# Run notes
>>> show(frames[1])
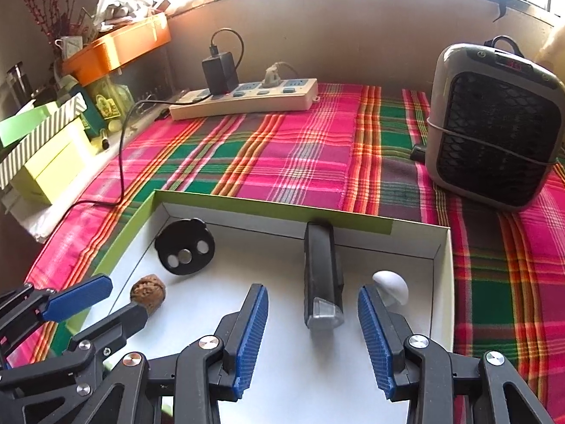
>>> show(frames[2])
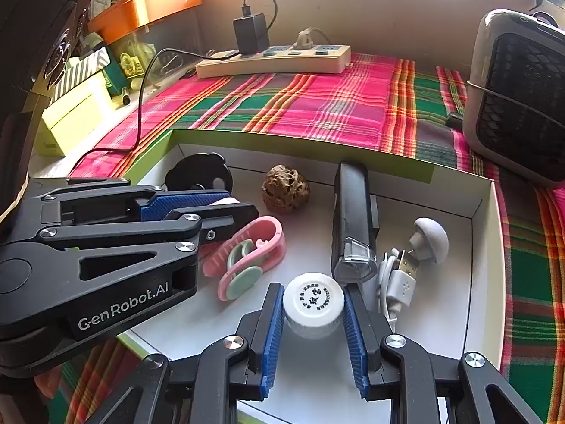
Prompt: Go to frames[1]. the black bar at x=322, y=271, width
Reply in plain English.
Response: Just about 2.2 centimetres.

